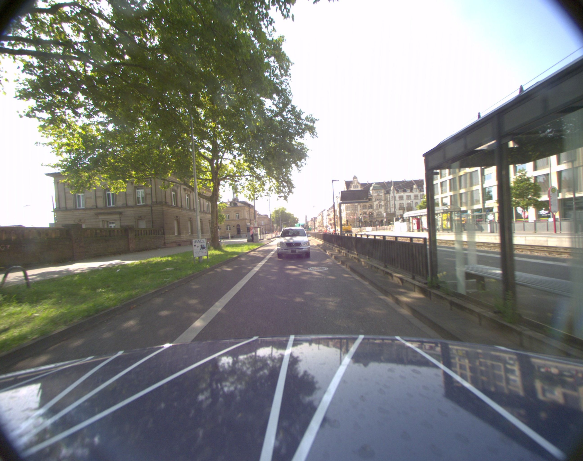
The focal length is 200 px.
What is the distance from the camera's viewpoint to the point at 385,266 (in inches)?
231

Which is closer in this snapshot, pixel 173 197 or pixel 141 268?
pixel 141 268

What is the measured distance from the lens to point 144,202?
79.7 ft

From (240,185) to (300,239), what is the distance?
16.1 m

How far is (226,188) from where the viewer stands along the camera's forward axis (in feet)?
84.3

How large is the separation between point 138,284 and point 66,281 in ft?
14.4

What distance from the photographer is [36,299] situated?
503 centimetres

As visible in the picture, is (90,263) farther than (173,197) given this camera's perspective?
No

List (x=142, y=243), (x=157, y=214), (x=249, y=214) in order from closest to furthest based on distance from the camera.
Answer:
1. (x=142, y=243)
2. (x=157, y=214)
3. (x=249, y=214)

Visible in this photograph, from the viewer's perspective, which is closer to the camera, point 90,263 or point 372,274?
point 372,274

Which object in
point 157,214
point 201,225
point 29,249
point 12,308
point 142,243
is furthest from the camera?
point 201,225

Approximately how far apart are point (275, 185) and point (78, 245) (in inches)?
717

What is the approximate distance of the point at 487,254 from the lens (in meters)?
9.86

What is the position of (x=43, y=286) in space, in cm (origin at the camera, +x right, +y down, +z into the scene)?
(-884, 189, 726)

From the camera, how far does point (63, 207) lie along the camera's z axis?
24.5 m

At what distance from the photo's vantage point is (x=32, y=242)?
12193 millimetres

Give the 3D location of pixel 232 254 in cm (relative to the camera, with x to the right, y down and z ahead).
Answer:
(-427, 156, 1454)

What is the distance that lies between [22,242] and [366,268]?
18725mm

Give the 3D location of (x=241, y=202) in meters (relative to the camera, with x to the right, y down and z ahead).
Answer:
(-17.68, -10.46, 70.98)

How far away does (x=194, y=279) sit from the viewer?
23.5 feet

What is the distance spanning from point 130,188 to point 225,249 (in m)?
16.3

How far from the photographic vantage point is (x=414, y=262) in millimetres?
4406

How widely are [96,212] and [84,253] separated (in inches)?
509
